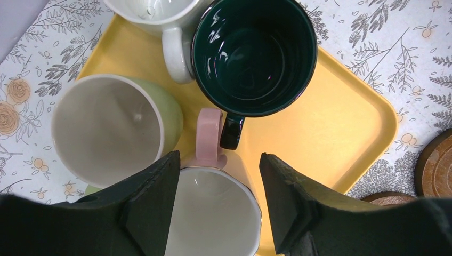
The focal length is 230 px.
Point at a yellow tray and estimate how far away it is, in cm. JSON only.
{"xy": [330, 134], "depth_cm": 24.8}
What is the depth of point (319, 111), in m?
0.245
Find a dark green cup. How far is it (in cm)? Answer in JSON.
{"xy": [255, 45], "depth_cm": 18.9}
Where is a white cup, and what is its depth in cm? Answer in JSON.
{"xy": [153, 13], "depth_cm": 23.3}
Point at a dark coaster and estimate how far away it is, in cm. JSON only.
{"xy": [434, 165], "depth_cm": 24.0}
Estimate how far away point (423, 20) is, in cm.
22.7
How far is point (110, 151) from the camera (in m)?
0.200
